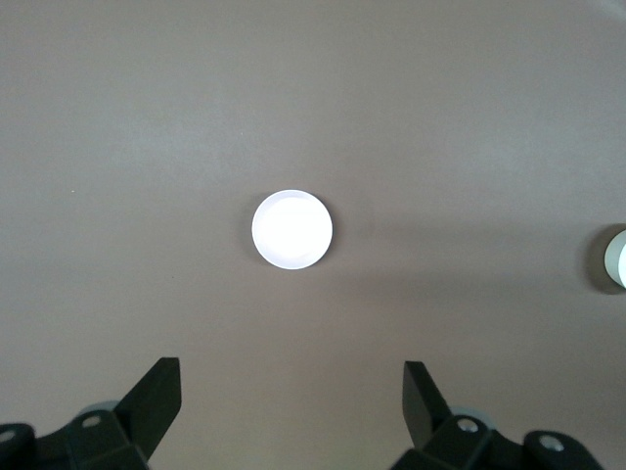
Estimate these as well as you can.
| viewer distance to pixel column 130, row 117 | 23.3 inches |
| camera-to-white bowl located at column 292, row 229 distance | 23.8 inches |
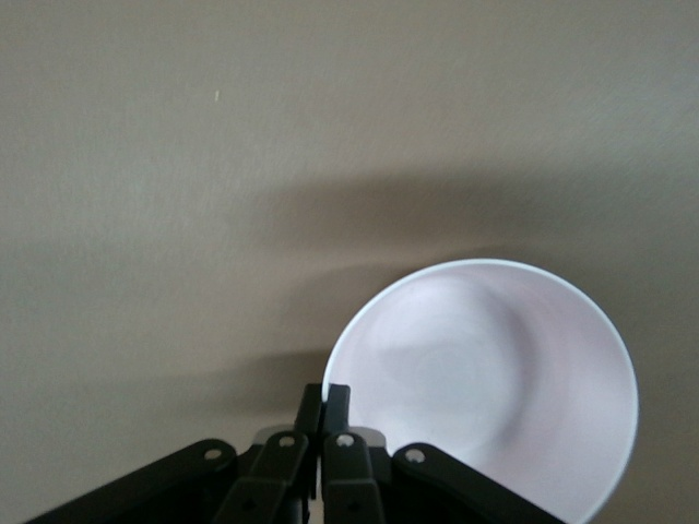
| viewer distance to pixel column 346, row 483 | 3.7 inches |
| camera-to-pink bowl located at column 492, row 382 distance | 7.7 inches |
